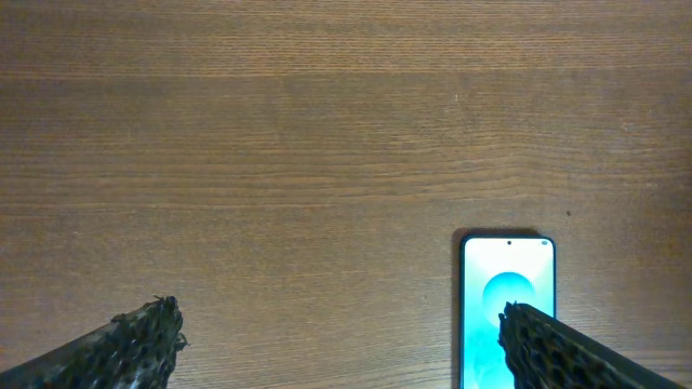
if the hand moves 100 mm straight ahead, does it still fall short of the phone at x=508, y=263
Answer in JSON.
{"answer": true}
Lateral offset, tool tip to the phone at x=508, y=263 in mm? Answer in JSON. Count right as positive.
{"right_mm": 129}
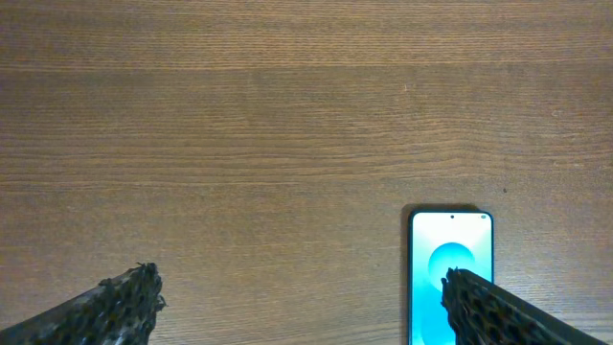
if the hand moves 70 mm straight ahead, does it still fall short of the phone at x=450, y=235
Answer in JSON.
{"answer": true}
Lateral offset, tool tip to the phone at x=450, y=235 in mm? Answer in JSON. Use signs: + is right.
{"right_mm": 129}
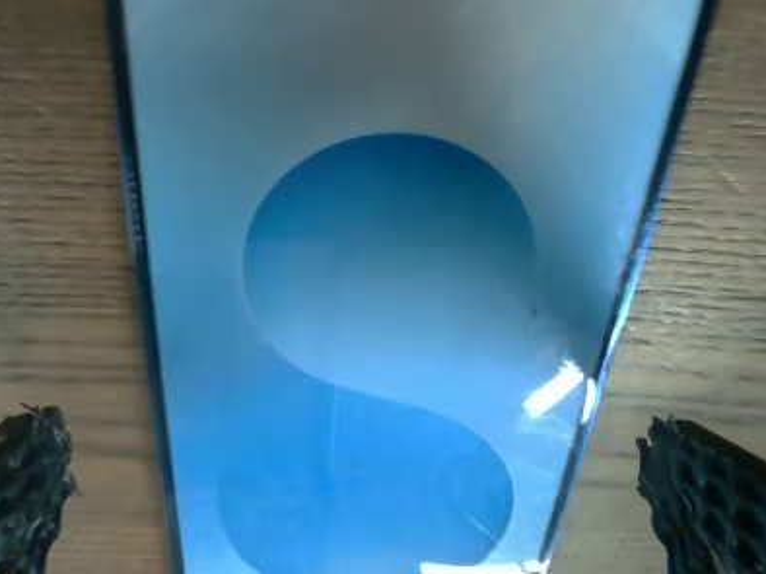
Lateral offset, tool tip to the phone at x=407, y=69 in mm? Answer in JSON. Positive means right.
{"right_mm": 6}
